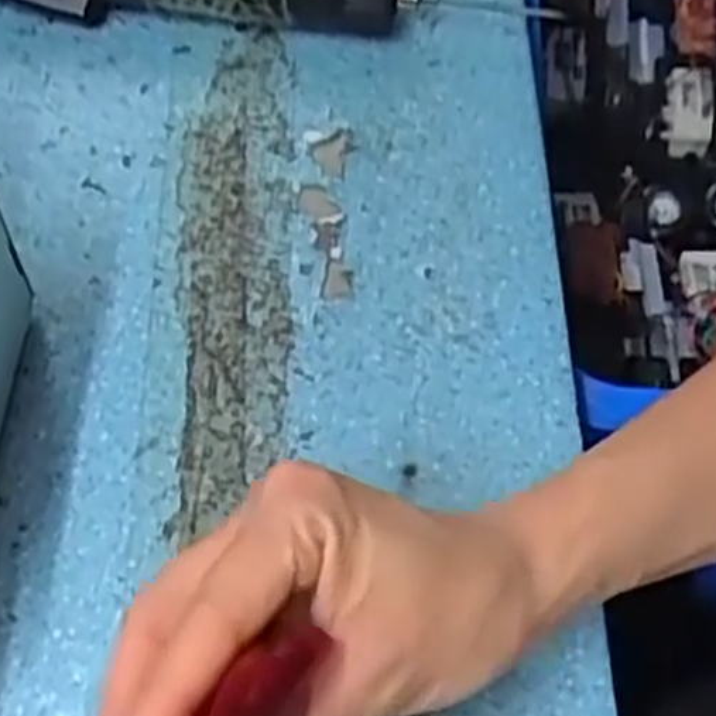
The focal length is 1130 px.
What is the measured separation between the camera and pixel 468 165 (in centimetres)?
41.9

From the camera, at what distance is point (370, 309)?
0.390 meters

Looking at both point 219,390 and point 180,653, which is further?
point 219,390

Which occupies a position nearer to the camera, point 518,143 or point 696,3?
point 518,143

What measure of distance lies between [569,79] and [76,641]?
0.443 meters

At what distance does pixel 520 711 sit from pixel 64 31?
12.20 inches

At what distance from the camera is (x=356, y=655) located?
262 millimetres

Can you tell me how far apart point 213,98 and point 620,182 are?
25.5 centimetres

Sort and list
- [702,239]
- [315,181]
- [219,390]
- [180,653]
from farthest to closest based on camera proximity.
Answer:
[702,239], [315,181], [219,390], [180,653]

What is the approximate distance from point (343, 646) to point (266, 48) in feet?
0.872

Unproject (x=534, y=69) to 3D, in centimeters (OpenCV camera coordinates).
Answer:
(6.9, -11.3, 44.7)

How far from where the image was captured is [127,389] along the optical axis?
37.4 cm

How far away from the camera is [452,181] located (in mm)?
415

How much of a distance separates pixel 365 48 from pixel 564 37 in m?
0.232

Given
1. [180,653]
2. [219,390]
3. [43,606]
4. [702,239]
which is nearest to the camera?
[180,653]

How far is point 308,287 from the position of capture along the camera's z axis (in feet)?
1.288

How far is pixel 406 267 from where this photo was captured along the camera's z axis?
1.306ft

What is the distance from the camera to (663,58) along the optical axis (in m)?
0.681

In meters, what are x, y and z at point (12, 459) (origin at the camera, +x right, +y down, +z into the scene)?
(-0.112, 0.033, 0.361)

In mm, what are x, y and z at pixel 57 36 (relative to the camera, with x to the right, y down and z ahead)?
(-120, -128, 448)

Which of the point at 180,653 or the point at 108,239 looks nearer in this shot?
the point at 180,653

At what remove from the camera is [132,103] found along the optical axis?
0.433 metres

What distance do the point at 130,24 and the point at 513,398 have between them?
220 mm
